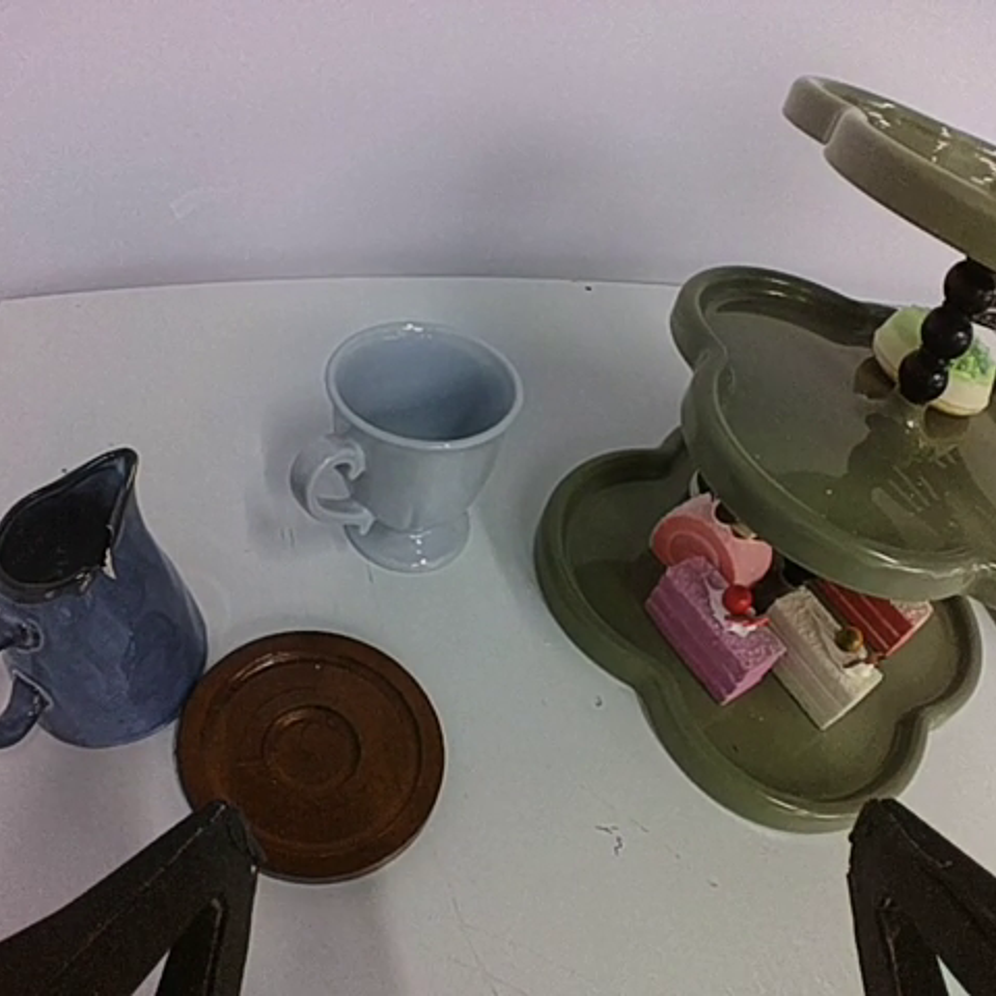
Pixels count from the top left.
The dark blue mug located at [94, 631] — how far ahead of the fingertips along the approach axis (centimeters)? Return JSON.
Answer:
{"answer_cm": 11}
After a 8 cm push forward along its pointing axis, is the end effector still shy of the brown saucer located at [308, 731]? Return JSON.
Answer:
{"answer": true}
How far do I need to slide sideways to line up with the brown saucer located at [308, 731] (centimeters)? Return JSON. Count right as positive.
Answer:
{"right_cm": -10}
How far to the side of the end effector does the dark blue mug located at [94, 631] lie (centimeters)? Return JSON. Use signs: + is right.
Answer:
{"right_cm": -17}
